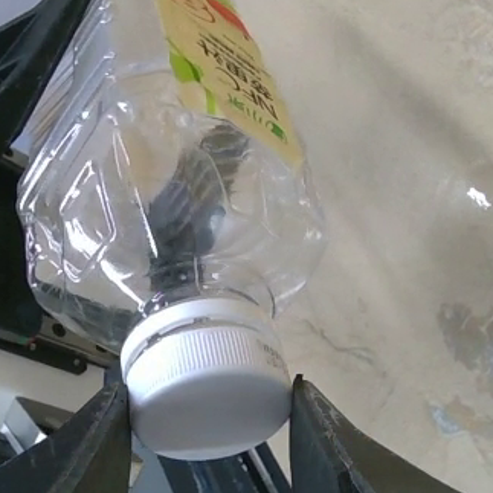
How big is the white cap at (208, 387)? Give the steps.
Actual size ~ 4.0 cm
Edge pixels: (194, 299), (220, 457)
Apparent size = sqrt((220 - 194)**2 + (457 - 299)**2) = 160 px
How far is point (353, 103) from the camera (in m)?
0.379
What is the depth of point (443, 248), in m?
0.332
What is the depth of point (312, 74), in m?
0.406
